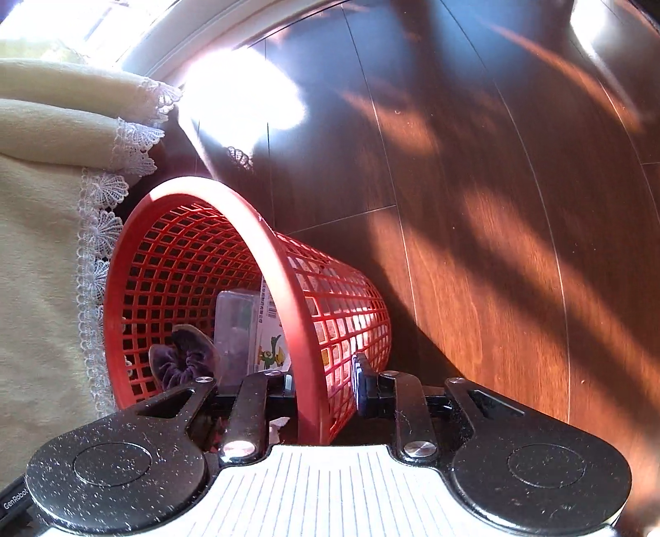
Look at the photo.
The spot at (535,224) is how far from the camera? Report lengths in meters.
0.229 m
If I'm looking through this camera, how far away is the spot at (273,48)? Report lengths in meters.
0.387 m
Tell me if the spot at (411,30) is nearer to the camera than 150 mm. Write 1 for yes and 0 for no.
0
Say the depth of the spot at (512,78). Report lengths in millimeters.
236 mm
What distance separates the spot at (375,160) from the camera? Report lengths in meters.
0.301 m
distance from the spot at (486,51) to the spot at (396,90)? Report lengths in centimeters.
12.4 cm
